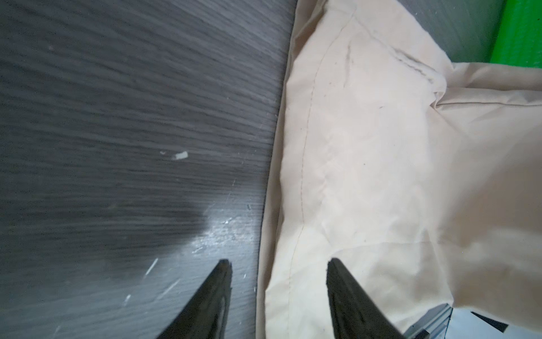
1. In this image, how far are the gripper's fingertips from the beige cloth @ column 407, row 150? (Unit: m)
Approx. 0.166 metres
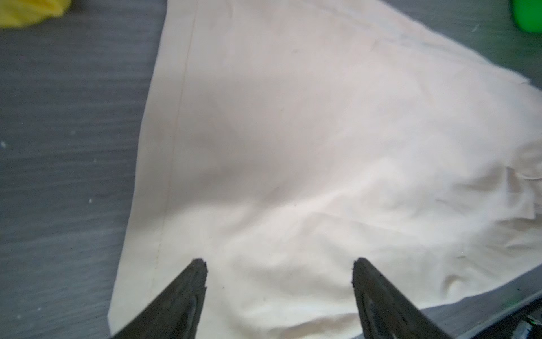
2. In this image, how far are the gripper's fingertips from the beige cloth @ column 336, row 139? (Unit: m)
Approx. 0.128 metres
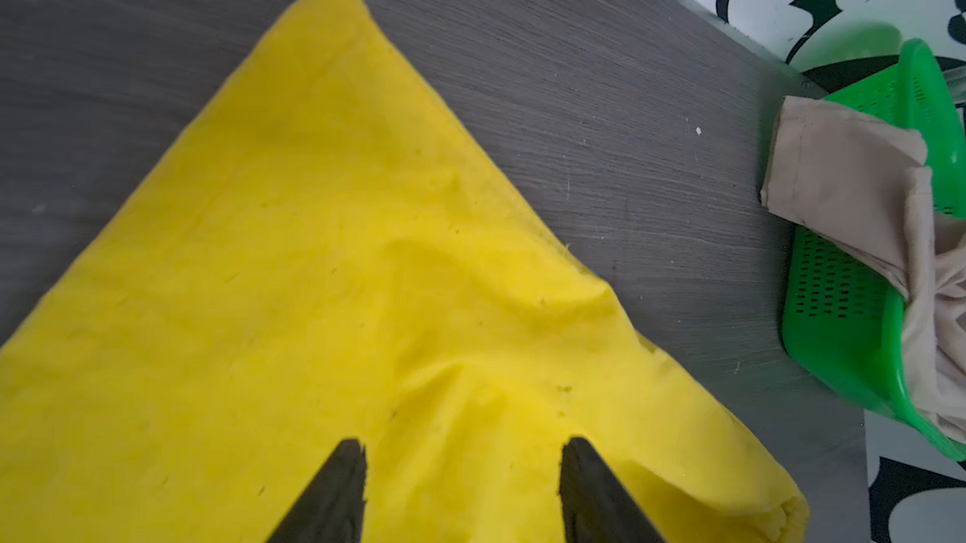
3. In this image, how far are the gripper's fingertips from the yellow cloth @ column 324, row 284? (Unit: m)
Approx. 0.113 metres
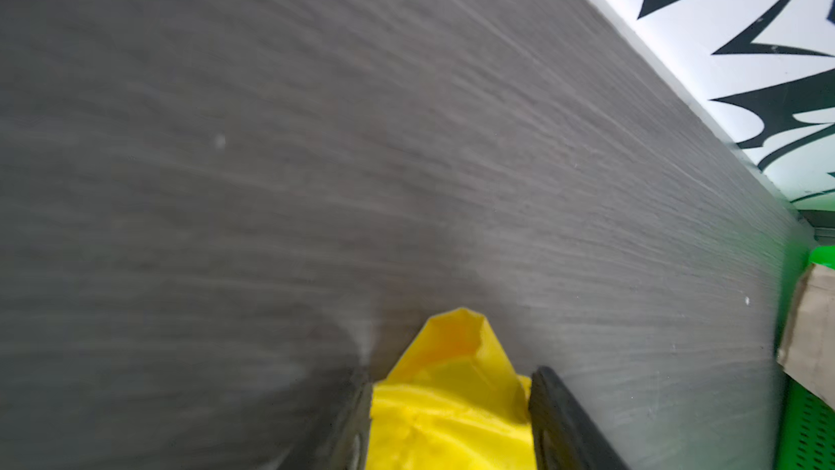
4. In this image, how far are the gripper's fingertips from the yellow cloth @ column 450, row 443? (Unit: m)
Approx. 0.019 metres
